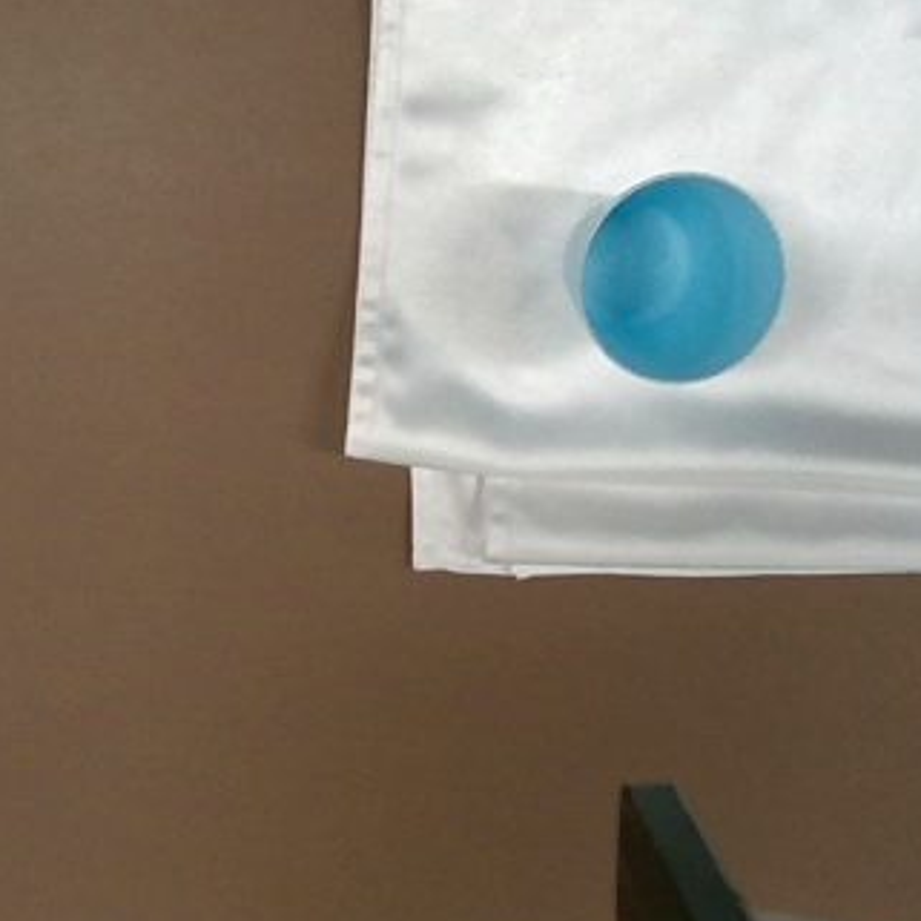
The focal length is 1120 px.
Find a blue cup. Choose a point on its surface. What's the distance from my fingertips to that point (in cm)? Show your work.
Where the fingertips would meet: pixel (294, 834), depth ≈ 16.4 cm
Blue cup: pixel (684, 259), depth ≈ 47.8 cm
Forward = object depth - fingertip depth = 47.8 - 16.4 = 31.4 cm
Right of the fingertips ≈ 14.8 cm
Down from the fingertips ≈ -12.9 cm
Total distance = sqrt(forward^2 + right^2 + down^2) = sqrt(31.4^2 + 14.8^2 + (-12.9)^2) = 37.0 cm
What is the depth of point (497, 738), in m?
0.524
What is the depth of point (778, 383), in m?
0.487
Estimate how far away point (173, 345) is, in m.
0.488
